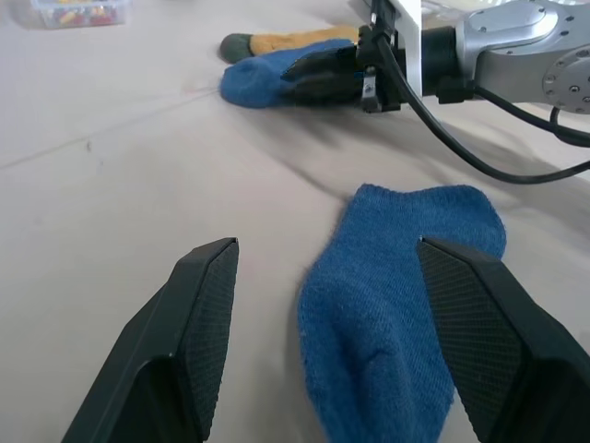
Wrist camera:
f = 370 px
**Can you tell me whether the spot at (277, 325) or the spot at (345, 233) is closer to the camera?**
the spot at (277, 325)

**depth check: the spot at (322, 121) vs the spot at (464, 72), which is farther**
the spot at (322, 121)

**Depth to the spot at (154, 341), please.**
about 2.4 inches

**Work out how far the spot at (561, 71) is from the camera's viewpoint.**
about 8.5 inches

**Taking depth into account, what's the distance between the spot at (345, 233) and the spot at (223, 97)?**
about 7.1 inches

